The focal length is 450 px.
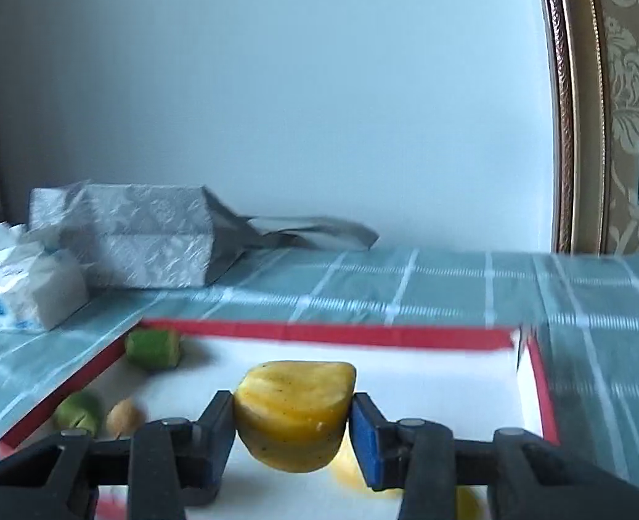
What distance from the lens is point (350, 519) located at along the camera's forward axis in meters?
0.206

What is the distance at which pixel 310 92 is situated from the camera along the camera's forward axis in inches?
28.22

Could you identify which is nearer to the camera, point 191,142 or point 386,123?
point 386,123

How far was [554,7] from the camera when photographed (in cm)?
47.4

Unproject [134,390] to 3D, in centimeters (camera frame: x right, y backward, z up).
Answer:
(-14.5, -32.9, -10.1)

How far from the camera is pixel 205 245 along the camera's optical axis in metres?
0.515

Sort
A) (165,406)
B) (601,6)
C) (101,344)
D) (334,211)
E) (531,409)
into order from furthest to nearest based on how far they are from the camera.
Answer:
1. (334,211)
2. (601,6)
3. (101,344)
4. (165,406)
5. (531,409)

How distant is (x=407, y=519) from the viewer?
59mm

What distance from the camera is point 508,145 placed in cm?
64.5

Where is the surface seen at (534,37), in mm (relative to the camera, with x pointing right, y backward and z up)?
(322, -572, 332)

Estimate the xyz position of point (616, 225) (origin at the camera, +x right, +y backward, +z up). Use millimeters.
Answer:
(421, -551, 55)

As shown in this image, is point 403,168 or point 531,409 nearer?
point 531,409

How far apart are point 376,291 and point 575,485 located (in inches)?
16.15

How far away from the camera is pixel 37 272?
43.9cm

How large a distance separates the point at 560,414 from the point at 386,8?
24.26 inches

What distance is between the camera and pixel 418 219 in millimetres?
730

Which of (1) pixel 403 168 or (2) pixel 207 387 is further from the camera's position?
(1) pixel 403 168

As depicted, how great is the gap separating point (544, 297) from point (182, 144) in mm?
673

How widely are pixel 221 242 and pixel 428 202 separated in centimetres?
34.6

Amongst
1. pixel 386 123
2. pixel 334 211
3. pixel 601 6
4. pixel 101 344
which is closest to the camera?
pixel 101 344

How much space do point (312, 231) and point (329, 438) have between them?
1.697ft

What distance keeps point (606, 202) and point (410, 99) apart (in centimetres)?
32.8

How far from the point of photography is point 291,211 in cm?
79.6
